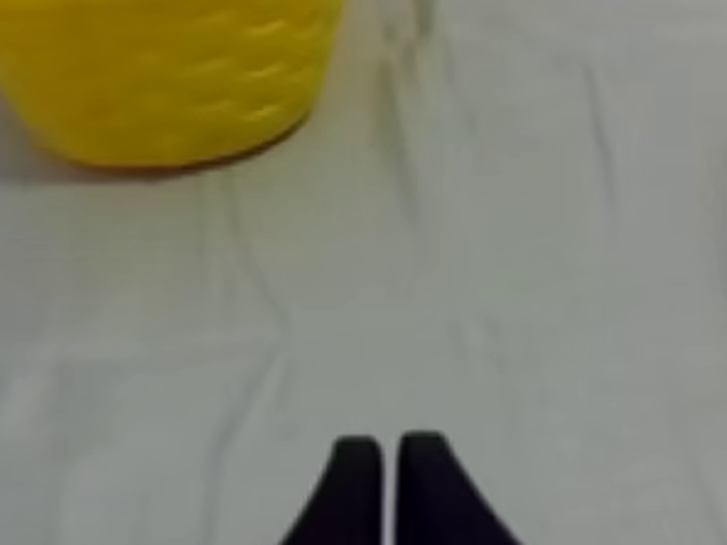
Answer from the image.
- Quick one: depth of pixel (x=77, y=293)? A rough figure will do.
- ~16 inches
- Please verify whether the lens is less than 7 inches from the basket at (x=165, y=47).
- no
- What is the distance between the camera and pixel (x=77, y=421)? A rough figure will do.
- ~14 inches
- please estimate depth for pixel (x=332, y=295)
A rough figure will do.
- ~15 inches
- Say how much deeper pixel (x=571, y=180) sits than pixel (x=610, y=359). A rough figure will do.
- ~3 inches
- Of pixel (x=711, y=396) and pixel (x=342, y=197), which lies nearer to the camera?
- pixel (x=711, y=396)
